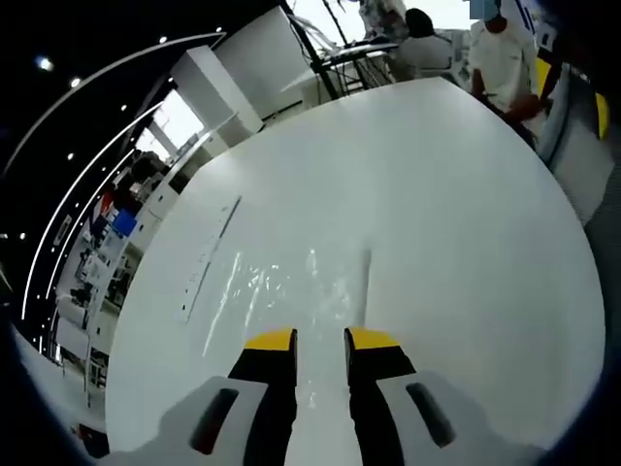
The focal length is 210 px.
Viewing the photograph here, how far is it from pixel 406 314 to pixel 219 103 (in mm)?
4571

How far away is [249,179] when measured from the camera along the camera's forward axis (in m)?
0.48

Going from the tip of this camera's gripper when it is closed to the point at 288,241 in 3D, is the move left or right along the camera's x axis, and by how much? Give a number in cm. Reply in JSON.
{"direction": "left", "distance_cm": 3.6}

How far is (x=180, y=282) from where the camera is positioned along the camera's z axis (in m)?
0.36

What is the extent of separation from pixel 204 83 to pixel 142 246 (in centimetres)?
343.8

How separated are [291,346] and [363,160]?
29.9 centimetres

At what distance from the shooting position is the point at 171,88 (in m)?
3.12

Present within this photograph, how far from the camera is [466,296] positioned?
13.8 centimetres

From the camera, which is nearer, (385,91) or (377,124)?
(377,124)

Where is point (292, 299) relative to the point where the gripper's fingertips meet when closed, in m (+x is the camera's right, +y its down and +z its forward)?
(-0.024, 0.022, 0.095)

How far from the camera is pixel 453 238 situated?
6.84 inches

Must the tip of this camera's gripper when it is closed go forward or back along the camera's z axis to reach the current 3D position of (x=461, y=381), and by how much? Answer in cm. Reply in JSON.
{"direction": "back", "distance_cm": 2.6}

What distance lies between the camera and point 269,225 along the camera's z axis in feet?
1.05

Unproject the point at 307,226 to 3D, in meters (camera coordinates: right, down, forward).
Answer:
(-0.013, -0.010, 0.280)

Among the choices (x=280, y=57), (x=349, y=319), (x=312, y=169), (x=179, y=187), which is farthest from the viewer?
(x=280, y=57)

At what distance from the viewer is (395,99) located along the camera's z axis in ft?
1.41

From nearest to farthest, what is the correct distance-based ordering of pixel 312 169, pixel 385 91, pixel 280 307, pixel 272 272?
1. pixel 280 307
2. pixel 272 272
3. pixel 312 169
4. pixel 385 91

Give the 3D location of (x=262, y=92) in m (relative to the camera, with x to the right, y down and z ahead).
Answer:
(-1.219, -3.167, 3.725)

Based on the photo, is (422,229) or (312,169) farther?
(312,169)

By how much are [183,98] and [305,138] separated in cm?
505.9

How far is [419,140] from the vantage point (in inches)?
11.24

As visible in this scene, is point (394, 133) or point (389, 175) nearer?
point (389, 175)

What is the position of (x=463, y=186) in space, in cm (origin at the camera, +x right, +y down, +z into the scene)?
(17.7, -5.7, 19.9)

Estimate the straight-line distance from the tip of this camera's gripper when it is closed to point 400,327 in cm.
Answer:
8.4

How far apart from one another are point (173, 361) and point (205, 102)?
4660 mm

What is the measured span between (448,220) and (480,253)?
0.05m

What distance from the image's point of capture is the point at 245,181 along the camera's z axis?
1.599 ft
